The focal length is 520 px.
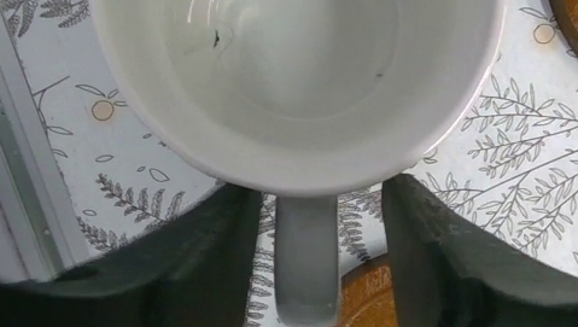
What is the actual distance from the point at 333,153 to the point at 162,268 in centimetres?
4.6

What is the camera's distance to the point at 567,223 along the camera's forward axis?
8.11 inches

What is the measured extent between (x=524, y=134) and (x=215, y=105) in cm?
13.5

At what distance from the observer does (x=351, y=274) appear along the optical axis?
21.0 cm

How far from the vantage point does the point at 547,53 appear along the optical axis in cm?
19.5

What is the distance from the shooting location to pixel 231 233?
0.098 m

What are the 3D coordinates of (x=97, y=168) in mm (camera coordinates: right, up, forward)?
(-75, -1, 212)

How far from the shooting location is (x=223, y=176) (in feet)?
0.352

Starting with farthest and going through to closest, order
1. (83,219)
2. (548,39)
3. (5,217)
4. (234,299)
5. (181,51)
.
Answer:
(5,217) → (83,219) → (548,39) → (181,51) → (234,299)

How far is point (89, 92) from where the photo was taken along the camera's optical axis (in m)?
0.207

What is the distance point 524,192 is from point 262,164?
139mm

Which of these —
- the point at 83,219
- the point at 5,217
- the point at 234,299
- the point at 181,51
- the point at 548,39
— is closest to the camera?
the point at 234,299

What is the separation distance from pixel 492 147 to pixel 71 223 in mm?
172

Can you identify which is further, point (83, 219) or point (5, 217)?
point (5, 217)

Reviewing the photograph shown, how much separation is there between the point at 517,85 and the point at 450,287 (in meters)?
0.153

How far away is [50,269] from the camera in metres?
0.249

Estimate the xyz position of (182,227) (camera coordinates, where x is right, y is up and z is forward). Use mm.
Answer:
(-20, -12, 101)

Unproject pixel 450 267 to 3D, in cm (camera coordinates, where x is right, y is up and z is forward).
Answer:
(2.5, -1.6, 7.8)

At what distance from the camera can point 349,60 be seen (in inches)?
5.30

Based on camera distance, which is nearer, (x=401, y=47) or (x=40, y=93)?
(x=401, y=47)

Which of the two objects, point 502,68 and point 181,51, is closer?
point 181,51

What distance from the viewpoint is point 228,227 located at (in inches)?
3.93

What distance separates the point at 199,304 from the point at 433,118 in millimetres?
61
